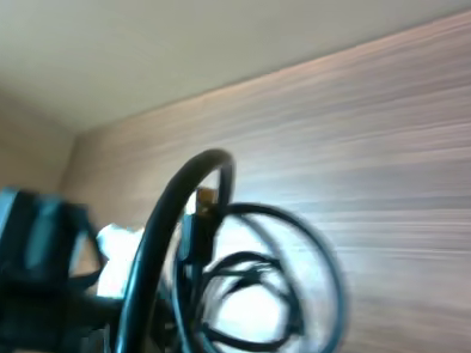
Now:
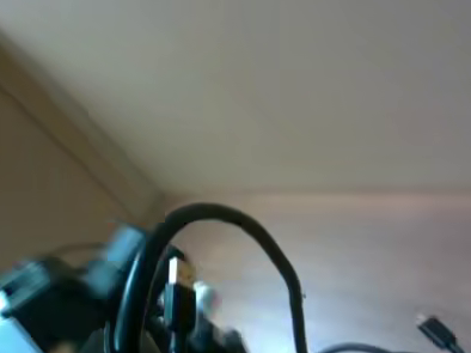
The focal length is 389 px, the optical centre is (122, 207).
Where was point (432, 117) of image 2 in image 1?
out of view
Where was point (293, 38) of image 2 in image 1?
out of view
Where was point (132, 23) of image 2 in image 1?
out of view
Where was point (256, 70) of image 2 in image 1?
out of view
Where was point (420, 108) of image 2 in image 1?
out of view
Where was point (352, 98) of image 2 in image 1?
out of view
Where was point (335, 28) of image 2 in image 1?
out of view
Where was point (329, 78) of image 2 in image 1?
out of view
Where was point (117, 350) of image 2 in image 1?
on the gripper
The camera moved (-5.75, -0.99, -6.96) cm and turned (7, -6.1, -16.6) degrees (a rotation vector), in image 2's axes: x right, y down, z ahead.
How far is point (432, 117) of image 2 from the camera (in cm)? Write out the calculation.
Same point in image 1: out of view, so can't triangulate
Depth by eye ≈ 48.6 cm
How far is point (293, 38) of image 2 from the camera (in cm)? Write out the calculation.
Same point in image 1: out of view, so can't triangulate
Depth by eye ≈ 50.3 cm
